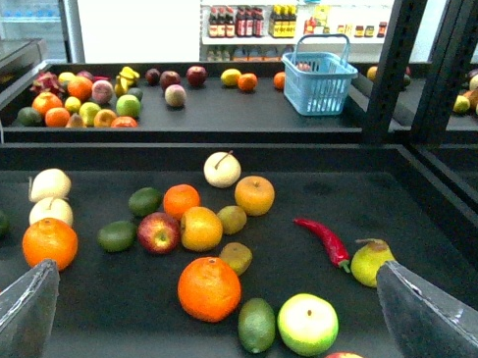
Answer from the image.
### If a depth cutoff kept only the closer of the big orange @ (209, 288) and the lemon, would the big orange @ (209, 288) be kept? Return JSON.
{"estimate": "yes"}

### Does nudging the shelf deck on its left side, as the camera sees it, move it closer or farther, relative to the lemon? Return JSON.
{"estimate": "closer"}

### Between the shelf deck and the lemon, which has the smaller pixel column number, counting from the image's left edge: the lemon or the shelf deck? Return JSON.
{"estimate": "the shelf deck"}

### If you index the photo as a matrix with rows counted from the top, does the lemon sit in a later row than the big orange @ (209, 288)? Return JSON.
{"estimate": "no"}

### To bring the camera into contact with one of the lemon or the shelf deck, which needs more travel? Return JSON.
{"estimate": "the lemon"}

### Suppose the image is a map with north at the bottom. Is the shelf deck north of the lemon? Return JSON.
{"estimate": "yes"}

